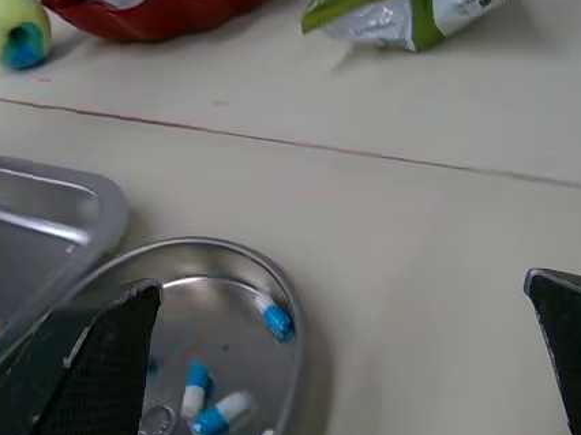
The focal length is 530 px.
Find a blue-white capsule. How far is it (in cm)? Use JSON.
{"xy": [232, 412], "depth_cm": 18.6}
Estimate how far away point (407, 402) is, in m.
0.17
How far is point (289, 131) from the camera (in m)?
0.31
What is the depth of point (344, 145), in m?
0.29
